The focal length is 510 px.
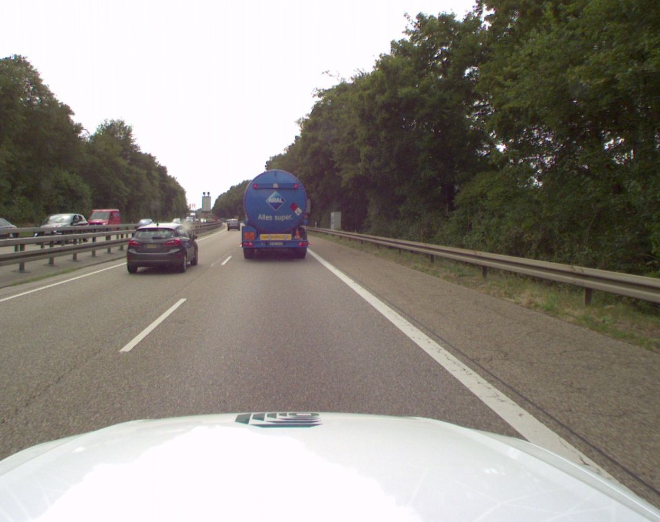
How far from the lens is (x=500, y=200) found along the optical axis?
64.1 ft

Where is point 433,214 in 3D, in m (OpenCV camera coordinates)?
(4.93, -2.31, 25.93)

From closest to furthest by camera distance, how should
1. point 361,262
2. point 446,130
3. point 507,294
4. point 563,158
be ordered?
point 507,294
point 563,158
point 361,262
point 446,130

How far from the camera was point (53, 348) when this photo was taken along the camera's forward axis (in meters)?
5.87

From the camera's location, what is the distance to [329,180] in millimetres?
48538

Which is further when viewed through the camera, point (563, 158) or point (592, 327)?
point (563, 158)

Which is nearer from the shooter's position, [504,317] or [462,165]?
[504,317]

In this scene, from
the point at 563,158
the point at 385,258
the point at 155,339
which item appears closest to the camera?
the point at 155,339

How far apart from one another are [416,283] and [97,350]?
26.7ft

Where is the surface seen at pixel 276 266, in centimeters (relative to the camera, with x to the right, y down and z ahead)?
(-184, 17, 1689)

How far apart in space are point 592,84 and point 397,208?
2224 cm

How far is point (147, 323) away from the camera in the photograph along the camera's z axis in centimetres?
744

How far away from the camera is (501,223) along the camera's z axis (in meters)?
19.3

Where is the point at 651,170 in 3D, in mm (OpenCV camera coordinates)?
(6629, -1919, 11502)

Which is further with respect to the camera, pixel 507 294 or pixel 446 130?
pixel 446 130

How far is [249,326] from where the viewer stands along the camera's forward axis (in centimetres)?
739

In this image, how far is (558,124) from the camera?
1306 cm

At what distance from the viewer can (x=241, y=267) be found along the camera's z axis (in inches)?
647

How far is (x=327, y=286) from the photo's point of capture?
11816 millimetres

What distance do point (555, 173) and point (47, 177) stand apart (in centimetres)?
5283

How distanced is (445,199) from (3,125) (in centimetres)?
3211

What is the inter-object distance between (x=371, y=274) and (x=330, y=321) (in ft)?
22.8

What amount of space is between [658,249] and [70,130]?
199 feet
